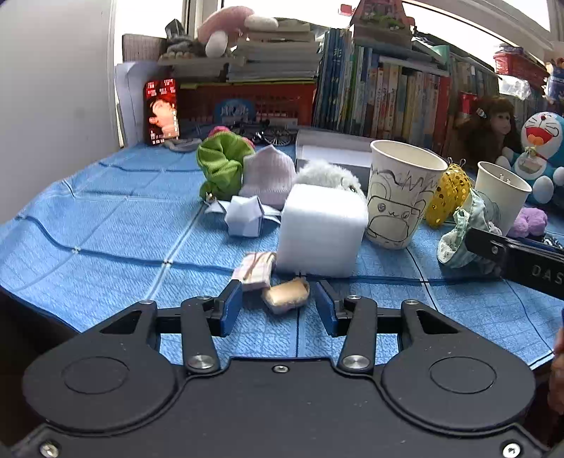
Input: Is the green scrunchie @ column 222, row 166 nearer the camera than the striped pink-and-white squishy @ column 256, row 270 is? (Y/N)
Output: N
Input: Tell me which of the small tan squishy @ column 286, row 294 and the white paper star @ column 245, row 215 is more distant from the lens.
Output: It's the white paper star.
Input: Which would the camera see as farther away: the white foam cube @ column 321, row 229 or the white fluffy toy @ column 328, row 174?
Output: The white fluffy toy, it's more distant.
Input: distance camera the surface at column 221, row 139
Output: It's about 274 mm away.
